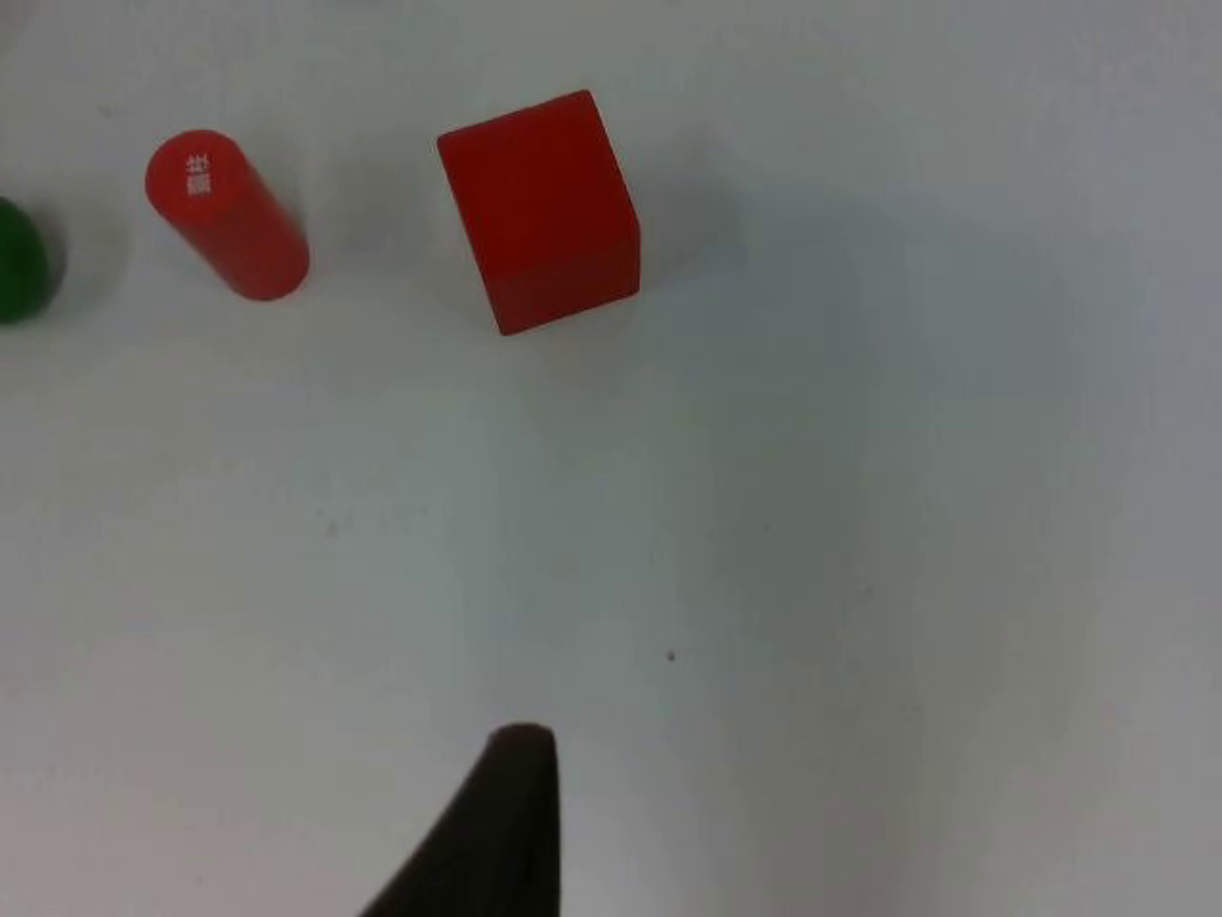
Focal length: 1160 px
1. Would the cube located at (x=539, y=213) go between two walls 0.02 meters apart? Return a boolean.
False
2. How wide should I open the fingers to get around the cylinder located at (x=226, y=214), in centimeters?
The real-world width of the cylinder located at (x=226, y=214) is close to 2.8 centimeters.
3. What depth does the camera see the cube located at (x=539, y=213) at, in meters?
The distance from the camera to the cube located at (x=539, y=213) is 0.336 meters.
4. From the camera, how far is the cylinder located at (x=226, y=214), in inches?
The cylinder located at (x=226, y=214) sits 13.1 inches from the camera.
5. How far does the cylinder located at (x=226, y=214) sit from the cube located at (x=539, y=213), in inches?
The cube located at (x=539, y=213) and the cylinder located at (x=226, y=214) sit about 3.5 inches from each other.
